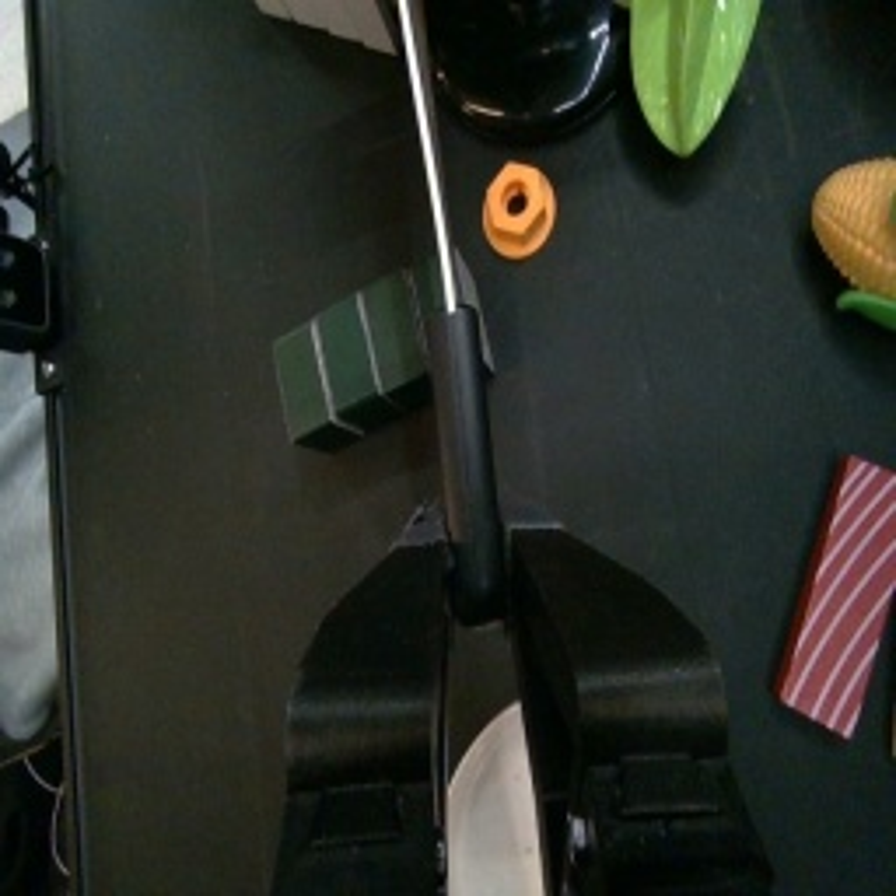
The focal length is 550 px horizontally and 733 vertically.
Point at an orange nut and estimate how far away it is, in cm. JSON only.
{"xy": [519, 208], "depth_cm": 25.0}
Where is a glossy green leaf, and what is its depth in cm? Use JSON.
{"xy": [687, 57], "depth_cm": 20.5}
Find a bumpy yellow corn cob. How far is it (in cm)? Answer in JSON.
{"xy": [855, 225], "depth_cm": 19.3}
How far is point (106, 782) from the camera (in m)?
0.268
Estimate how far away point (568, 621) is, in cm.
8.3
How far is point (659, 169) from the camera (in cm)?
23.9
